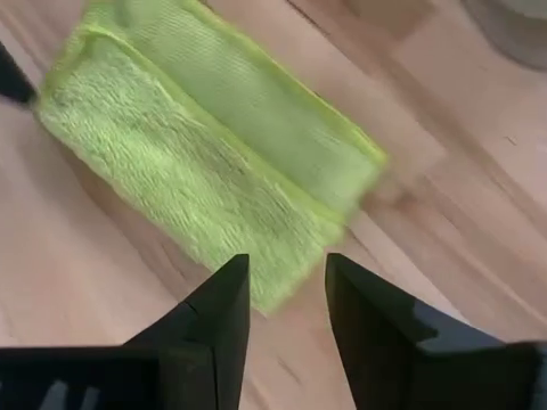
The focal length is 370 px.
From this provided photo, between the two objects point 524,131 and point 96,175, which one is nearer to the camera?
point 524,131

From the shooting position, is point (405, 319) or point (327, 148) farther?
point (327, 148)

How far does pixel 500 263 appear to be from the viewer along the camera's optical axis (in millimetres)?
153

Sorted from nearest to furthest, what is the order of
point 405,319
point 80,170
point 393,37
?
point 405,319
point 393,37
point 80,170

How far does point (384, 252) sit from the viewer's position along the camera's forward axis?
16.1cm

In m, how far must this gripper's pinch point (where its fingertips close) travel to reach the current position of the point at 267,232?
0.063

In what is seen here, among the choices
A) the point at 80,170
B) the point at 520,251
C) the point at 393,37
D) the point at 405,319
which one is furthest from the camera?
the point at 80,170

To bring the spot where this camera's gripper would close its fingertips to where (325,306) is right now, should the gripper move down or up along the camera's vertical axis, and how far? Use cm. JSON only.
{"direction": "down", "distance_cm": 2.6}

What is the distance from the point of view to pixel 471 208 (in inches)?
6.19

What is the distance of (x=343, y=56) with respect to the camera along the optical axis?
176mm

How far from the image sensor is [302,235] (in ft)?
0.553

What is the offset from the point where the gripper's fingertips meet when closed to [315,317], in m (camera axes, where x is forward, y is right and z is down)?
(0.053, 0.013, 0.030)

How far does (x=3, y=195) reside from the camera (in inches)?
7.91

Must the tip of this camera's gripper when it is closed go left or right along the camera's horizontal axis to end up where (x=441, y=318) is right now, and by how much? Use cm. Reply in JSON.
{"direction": "right", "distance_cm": 2.5}

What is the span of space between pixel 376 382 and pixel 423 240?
0.322 ft

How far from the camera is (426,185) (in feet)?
0.531

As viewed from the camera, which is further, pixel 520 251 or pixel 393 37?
pixel 393 37

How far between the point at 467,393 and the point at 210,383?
34 millimetres

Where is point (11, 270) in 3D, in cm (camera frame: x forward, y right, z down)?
(19.4, -14.3, 3.6)

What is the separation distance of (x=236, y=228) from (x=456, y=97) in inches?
4.49

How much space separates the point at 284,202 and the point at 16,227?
0.150 m

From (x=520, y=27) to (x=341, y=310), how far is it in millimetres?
155

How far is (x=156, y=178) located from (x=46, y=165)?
72mm

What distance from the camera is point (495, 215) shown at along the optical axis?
155 millimetres

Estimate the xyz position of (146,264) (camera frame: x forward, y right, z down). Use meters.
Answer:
(0.180, -0.063, 0.030)

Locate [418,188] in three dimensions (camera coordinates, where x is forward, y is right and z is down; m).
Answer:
(0.162, 0.062, -0.007)

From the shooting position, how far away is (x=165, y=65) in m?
0.173
